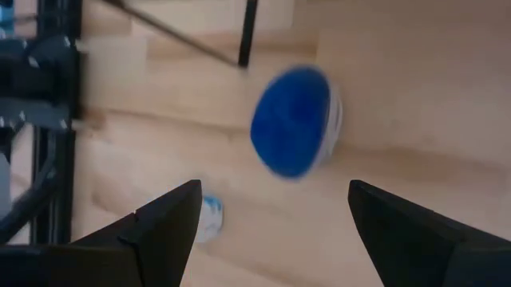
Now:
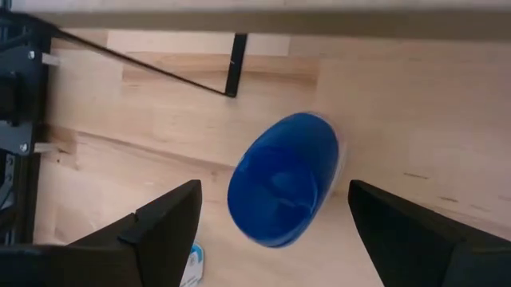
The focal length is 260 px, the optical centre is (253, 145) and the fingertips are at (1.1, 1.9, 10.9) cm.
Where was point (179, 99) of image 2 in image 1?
[197, 73]
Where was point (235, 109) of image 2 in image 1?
[247, 79]
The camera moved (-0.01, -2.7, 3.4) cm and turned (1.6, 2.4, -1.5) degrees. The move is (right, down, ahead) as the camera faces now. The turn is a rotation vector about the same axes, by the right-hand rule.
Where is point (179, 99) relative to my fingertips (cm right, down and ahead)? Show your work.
Match in image 1: (197, 73)
Lens distortion: small
Corrected for the turn = (197, 73) rotated by (-1.6, -2.4, 1.5) degrees = (188, 79)
Disparity in y = 79 - 99 = -20 px
Pixels from centre = 79 - 145 = -66 px
Depth = (focal length * move down - pixels from centre * move ahead) / disparity = (260 * (-2.7) - (-66) * 3.4) / (-20) = (-702 - (-224.4)) / (-20) = -477.6 / (-20) = 23.9 cm
Right of the camera = (x - centre x) * depth / focal length = (179 - 253) * 23.9 / 260 = -6.8 cm
Down from the camera = (y - centre y) * depth / focal length = (99 - 145) * 23.9 / 260 = -4.2 cm
Offset = (right, down, depth) - fingertips = (-6.8, -4.2, 23.9) - (1.1, 1.9, 10.9) = (-7.9, -6.1, 13.0) cm
If I closed now, would that point be between the fingertips? no
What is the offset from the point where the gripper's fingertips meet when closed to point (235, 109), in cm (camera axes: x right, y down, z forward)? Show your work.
Match in image 1: (247, 79)
Lens distortion: small
Corrected for the turn = (247, 79) rotated by (-1.6, -2.4, 1.5) degrees = (238, 86)
Disparity in y = 86 - 109 = -23 px
Pixels from centre = 86 - 145 = -59 px
Depth = (focal length * move down - pixels from centre * move ahead) / disparity = (260 * (-2.7) - (-59) * 3.4) / (-23) = (-702 - (-200.6)) / (-23) = -501.4 / (-23) = 21.8 cm
Right of the camera = (x - centre x) * depth / focal length = (235 - 253) * 21.8 / 260 = -1.5 cm
Down from the camera = (y - centre y) * depth / focal length = (109 - 145) * 21.8 / 260 = -3.0 cm
Offset = (right, down, depth) - fingertips = (-1.5, -3.0, 21.8) - (1.1, 1.9, 10.9) = (-2.6, -4.9, 10.9) cm
If I closed now, would that point be between the fingertips? no
